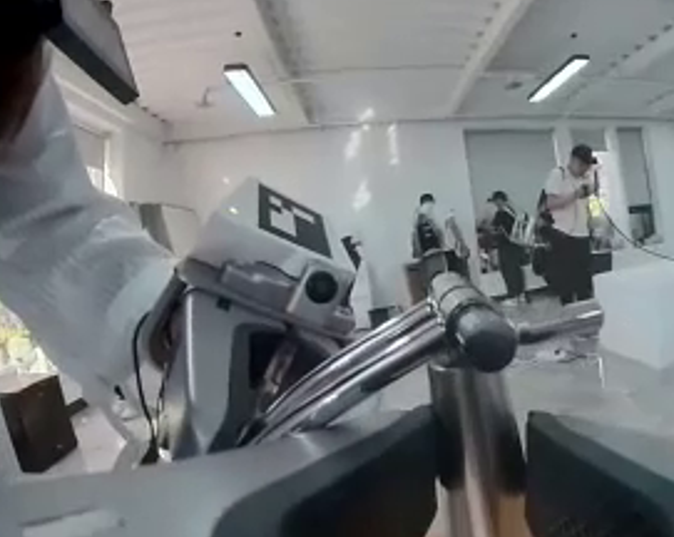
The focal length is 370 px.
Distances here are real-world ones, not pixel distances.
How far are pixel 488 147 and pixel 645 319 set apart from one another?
3.795 meters

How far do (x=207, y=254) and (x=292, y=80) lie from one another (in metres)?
4.035

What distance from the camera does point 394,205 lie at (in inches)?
210.38

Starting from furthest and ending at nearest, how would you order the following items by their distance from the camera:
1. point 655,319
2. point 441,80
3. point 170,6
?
point 441,80 > point 170,6 > point 655,319

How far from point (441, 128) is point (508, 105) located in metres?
1.057

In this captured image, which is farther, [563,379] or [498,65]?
[498,65]

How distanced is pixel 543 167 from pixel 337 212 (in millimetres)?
3161

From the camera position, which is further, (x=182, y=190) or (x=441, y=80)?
(x=182, y=190)

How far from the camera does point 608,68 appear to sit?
11.443 feet

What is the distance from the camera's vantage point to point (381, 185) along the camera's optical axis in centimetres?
535.5

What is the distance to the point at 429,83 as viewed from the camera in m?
4.343

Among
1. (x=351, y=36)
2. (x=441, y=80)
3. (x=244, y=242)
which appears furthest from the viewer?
(x=441, y=80)

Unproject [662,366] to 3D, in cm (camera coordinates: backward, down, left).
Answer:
(-183.1, 74.1, -207.3)

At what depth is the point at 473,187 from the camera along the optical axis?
5.102 m

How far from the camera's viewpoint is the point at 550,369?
245.8cm

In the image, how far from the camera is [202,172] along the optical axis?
5719 mm

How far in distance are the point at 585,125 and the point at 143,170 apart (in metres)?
6.126

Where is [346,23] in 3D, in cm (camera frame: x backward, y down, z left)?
(-308.7, -217.6, 4.9)

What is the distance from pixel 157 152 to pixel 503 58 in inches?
184.95

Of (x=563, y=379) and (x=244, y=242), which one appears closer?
(x=244, y=242)

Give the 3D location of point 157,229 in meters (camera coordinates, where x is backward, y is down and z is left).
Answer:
(-5.074, -0.455, 2.335)

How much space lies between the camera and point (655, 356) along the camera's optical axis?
1.872m

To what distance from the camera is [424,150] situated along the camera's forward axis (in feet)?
17.181
